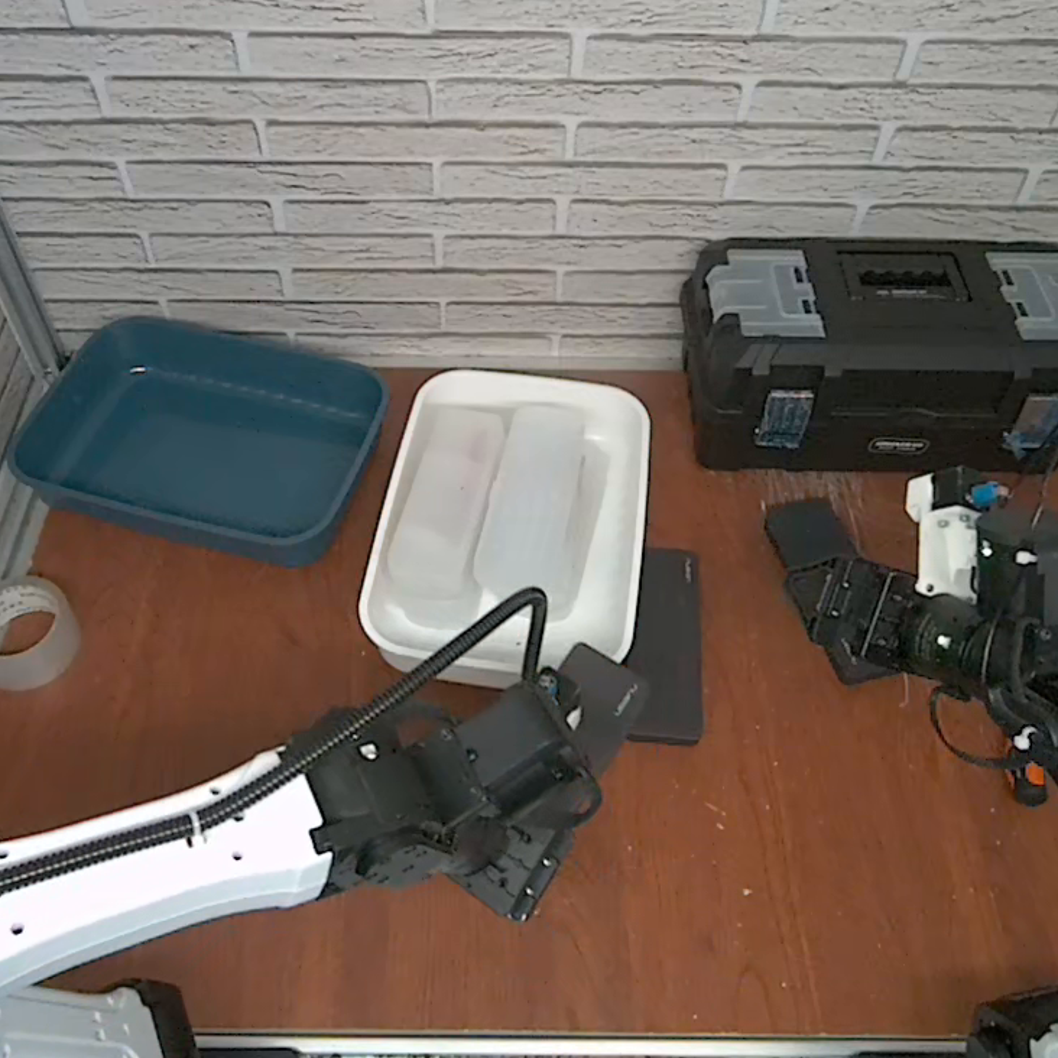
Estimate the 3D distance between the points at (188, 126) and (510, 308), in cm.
39.8
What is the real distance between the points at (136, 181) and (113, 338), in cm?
17.7
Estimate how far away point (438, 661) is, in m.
0.543
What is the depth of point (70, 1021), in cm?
57.9
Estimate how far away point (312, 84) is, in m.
1.007
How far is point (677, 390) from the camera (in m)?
1.193
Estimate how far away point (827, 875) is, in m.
0.871
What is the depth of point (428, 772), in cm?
57.5
